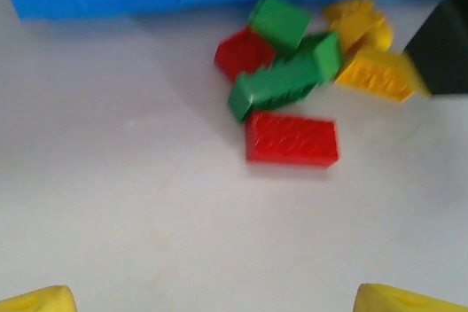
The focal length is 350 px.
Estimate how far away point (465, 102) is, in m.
0.314
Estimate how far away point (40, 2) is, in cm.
22.0
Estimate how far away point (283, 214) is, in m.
0.242
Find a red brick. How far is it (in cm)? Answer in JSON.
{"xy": [292, 138], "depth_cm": 24.1}
